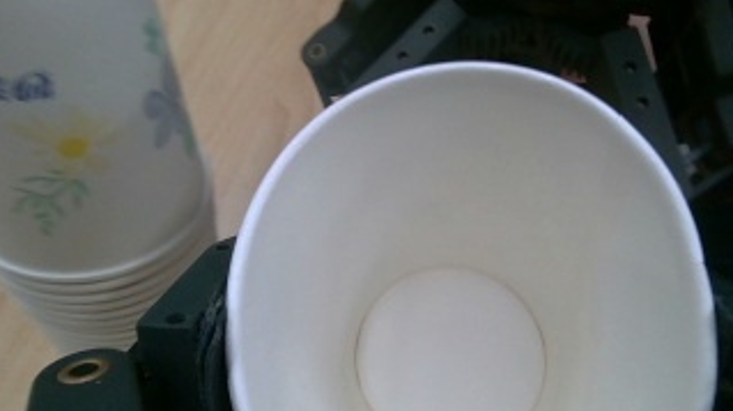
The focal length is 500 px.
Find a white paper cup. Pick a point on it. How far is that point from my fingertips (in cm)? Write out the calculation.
Where the fingertips would meet: at (430, 266), depth ≈ 11.2 cm
White paper cup: at (472, 320), depth ≈ 11.6 cm
Ahead = object depth − fingertip depth = 11.6 − 11.2 = 0.4 cm
Right of the fingertips ≈ 1.0 cm
Down from the fingertips ≈ 1.3 cm
Total distance = √(ahead² + right² + down²) = √(0.4² + 1.0² + 1.3²) = 1.7 cm
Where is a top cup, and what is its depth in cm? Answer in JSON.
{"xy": [42, 99], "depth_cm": 10.2}
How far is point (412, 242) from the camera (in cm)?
11.0
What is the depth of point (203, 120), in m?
0.310
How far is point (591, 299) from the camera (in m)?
0.093
